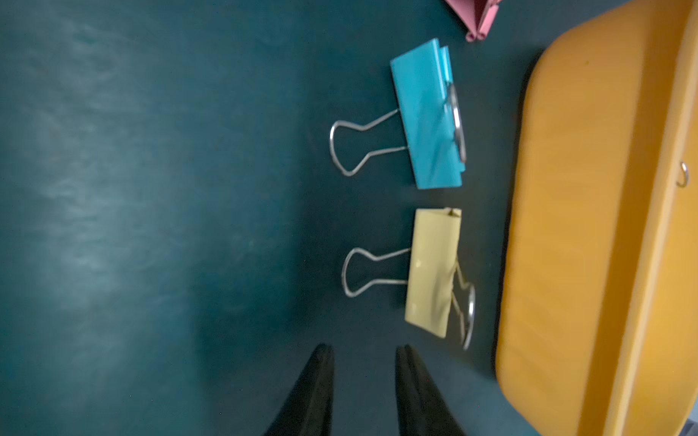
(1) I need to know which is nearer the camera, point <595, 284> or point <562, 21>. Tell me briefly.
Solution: Looks like point <595, 284>.
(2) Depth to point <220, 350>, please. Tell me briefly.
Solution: It's about 9.6 centimeters away.
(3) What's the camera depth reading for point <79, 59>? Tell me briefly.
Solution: 6.9 centimeters, roughly.
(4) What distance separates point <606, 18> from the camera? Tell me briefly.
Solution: Somewhere near 10.5 centimeters.
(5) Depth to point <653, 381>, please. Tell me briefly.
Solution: I'd estimate 18.4 centimeters.
